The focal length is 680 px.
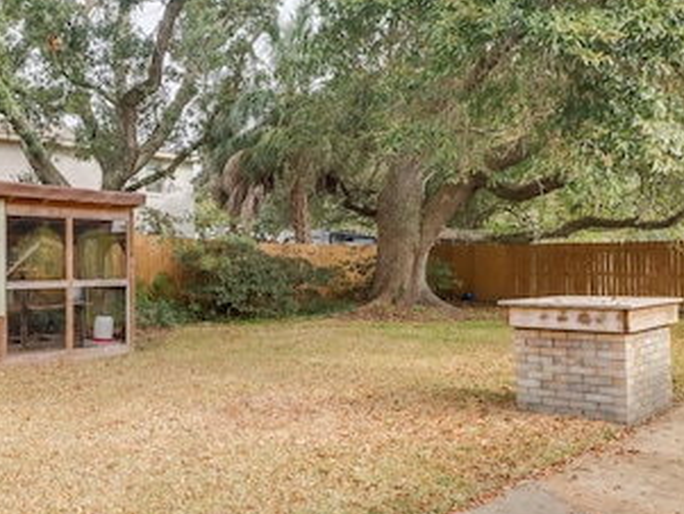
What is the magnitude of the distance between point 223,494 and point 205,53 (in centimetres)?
968

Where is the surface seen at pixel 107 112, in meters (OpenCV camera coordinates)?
(-4.29, -2.65, 11.98)

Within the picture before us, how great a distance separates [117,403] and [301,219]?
11.2 m

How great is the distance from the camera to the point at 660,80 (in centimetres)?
718

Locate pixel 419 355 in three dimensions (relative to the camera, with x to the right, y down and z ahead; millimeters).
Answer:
(914, 1273, 9016)

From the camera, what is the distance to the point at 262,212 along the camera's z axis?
1714 cm

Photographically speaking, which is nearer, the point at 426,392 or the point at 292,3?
the point at 426,392

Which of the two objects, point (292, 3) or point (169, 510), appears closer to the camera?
point (169, 510)

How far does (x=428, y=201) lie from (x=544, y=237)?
3742 millimetres

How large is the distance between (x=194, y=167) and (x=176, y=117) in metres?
6.42

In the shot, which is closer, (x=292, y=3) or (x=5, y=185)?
(x=5, y=185)

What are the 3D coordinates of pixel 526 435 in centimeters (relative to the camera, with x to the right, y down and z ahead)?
(125, 127, 513)

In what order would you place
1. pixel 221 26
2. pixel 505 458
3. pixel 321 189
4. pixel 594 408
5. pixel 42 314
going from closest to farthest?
1. pixel 505 458
2. pixel 594 408
3. pixel 42 314
4. pixel 221 26
5. pixel 321 189

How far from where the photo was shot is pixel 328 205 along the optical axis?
686 inches

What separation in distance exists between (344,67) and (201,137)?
12.7 feet

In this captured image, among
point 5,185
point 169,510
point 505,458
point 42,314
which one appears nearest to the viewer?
point 169,510

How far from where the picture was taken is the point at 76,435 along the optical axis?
4650 mm

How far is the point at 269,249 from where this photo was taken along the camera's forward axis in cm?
1491

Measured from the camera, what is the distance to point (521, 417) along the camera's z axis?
18.6 ft

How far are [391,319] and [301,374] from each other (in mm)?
6174

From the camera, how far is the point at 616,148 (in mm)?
6766

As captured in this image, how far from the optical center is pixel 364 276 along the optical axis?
16439 millimetres

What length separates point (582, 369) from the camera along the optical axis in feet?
18.8
